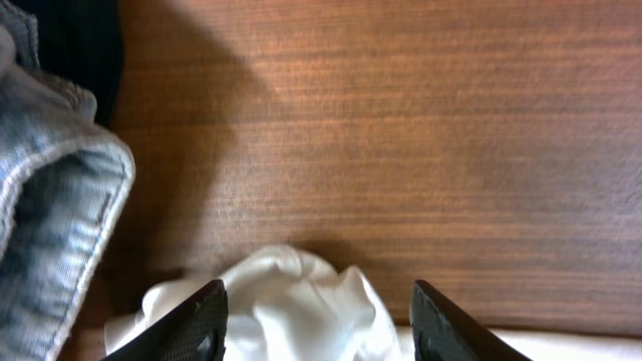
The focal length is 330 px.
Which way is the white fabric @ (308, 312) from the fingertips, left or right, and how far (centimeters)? 0.4 cm to the left
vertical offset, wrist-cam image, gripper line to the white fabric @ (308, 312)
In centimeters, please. 3.6 cm down
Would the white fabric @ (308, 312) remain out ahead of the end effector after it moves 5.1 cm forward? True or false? false
